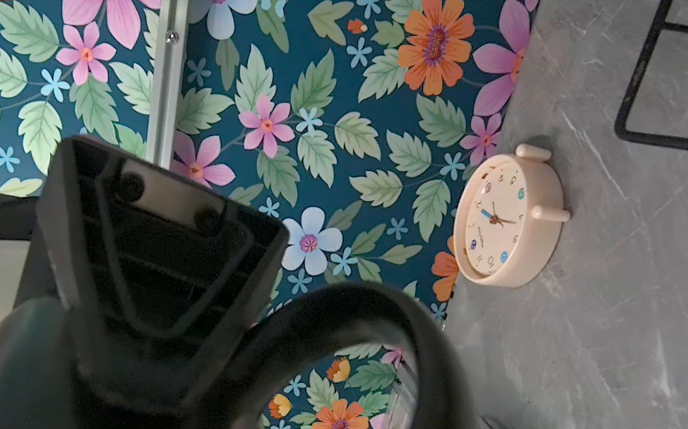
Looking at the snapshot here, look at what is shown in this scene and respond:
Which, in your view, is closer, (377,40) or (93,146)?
(93,146)

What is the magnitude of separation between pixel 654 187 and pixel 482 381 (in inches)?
9.74

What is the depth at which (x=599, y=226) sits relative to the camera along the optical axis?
462mm

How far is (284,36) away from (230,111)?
10.2cm

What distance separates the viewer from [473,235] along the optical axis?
58.2 cm

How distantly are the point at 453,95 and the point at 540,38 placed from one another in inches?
4.78

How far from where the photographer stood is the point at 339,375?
2.422ft

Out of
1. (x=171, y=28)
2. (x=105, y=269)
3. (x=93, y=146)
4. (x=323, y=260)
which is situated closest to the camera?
(x=105, y=269)

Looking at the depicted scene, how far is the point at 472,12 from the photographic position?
26.59 inches

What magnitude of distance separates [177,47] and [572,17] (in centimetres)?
39.8

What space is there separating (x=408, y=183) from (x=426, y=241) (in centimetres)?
8.2

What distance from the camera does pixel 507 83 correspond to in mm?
703

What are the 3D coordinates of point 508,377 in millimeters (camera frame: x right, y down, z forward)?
(163, 158, 524)

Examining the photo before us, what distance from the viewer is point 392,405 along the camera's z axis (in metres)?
0.746

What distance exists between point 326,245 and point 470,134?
22.7cm

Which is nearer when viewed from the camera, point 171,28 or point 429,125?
point 171,28

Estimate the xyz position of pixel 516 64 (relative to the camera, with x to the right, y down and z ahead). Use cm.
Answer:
(20.6, -16.8, 70.1)

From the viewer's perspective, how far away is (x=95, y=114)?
0.582 m

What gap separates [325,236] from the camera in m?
0.690

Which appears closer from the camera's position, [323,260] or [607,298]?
[607,298]

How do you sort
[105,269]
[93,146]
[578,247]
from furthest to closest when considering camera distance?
[578,247] > [93,146] > [105,269]

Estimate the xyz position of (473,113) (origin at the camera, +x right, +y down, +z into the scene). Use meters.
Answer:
(0.159, -0.115, 0.702)

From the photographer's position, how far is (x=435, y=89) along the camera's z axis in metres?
0.684
